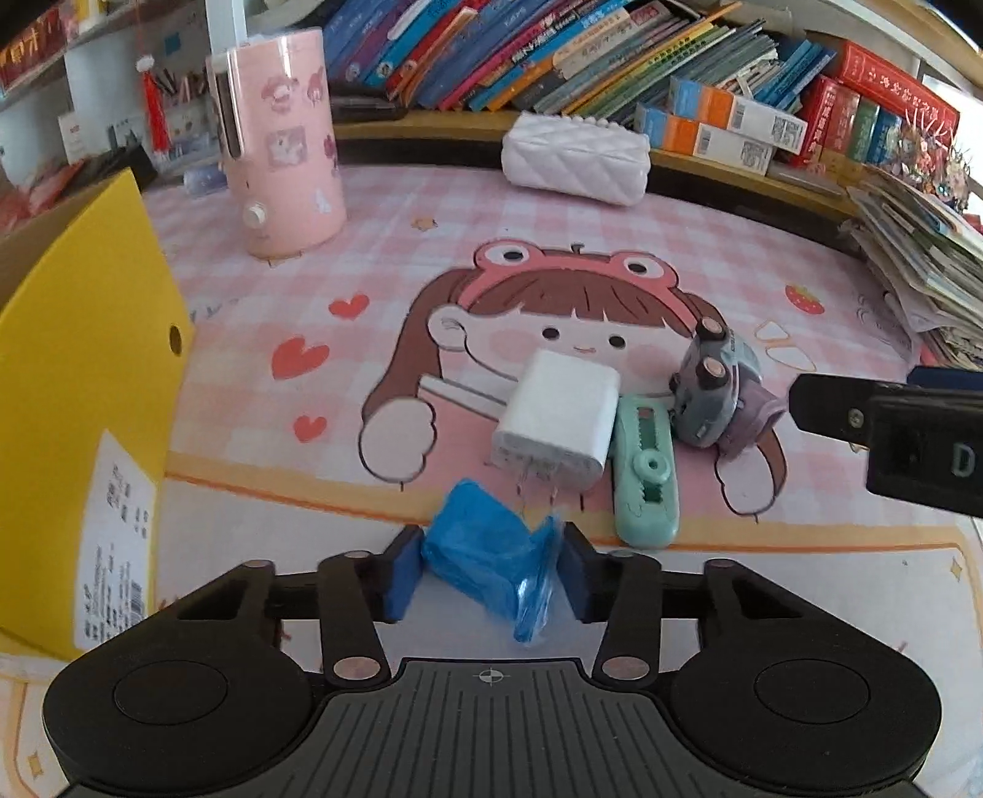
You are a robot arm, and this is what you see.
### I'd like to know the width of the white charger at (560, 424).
~4.2 cm

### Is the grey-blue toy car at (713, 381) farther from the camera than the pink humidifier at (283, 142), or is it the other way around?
the pink humidifier

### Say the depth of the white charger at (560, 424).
~17.2 cm

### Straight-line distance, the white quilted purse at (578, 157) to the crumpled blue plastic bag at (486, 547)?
~31.6 cm

